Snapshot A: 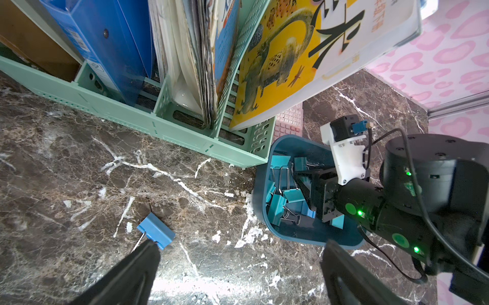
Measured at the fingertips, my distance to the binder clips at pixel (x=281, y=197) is 245 mm.
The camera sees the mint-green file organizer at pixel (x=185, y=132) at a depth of 221 mm.
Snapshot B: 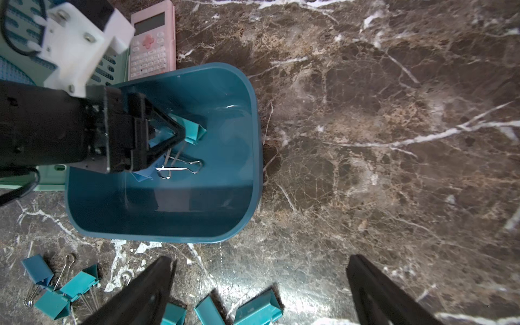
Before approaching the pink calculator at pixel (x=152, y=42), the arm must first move 166 mm to the left and 117 mm up.
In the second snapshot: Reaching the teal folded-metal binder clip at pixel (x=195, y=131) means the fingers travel 83 mm to the left, 16 mm up and 166 mm forward.
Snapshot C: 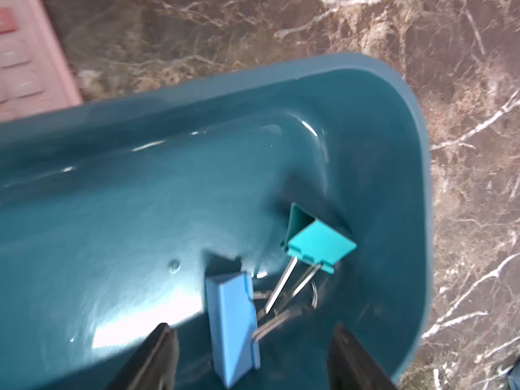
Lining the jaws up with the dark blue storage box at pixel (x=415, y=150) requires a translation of 72 mm to the right and 46 mm up.
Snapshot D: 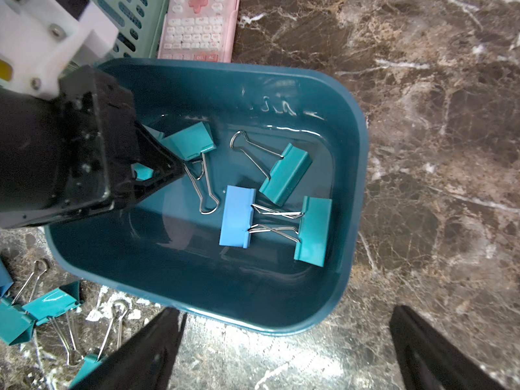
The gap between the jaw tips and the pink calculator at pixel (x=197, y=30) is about 262 mm.
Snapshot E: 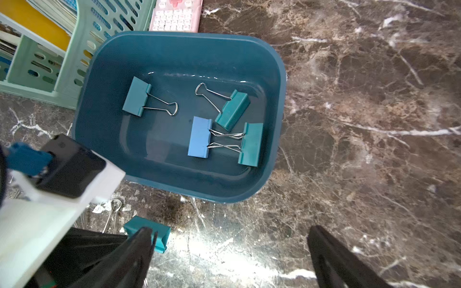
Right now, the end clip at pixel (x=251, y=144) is 120 mm from the gripper tips.
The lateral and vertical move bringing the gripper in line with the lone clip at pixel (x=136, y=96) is 142 mm to the left and 39 mm up.
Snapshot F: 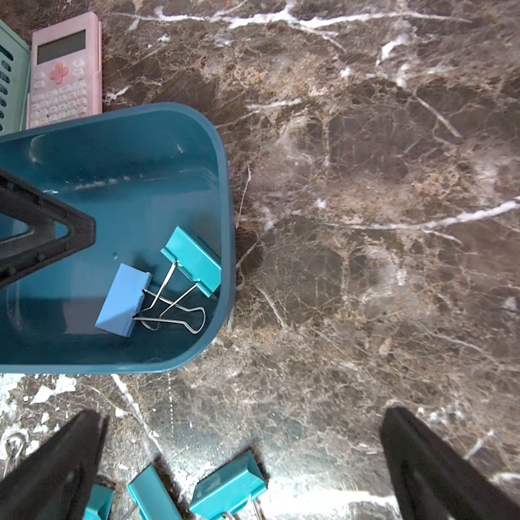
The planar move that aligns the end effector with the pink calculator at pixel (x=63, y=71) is 180 mm to the left and 116 mm up.
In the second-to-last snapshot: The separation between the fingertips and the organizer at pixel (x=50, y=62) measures 337 mm.
